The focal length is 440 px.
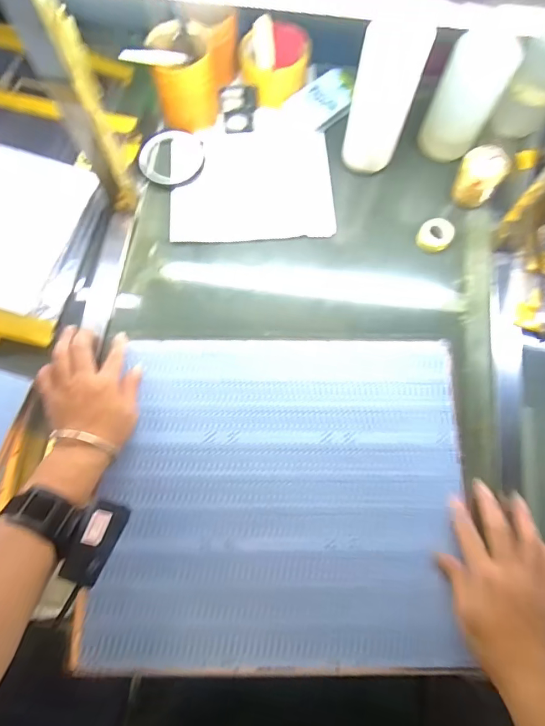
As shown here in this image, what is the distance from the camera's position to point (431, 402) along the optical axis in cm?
50.5

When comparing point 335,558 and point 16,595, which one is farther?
point 335,558

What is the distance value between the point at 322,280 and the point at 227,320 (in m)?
0.13

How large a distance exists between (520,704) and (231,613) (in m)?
0.26

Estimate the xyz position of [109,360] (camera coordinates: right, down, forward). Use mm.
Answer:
(-187, -3, 503)

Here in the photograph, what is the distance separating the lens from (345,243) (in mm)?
568

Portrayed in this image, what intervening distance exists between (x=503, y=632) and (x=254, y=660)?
231 millimetres

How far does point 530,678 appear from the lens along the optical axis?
1.143ft

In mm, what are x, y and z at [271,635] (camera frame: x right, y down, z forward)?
(-1, 273, 437)

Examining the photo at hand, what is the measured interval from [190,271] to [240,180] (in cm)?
15.6

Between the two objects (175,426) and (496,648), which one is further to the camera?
(175,426)

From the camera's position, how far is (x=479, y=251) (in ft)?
1.88

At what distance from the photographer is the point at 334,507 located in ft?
1.56

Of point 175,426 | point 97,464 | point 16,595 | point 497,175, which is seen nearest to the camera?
point 16,595

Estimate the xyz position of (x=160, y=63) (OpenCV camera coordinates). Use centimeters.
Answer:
(-13.7, -36.7, 53.5)

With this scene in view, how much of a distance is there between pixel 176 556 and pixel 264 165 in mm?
511

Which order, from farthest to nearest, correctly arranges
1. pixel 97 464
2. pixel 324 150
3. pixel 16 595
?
pixel 324 150 > pixel 97 464 > pixel 16 595

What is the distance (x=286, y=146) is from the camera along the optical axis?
617mm

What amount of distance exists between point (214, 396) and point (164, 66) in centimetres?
41.1

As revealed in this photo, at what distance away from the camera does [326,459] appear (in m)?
0.49

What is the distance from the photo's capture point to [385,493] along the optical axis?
472 millimetres

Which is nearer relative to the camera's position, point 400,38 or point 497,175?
point 400,38

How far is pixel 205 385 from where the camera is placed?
1.687ft
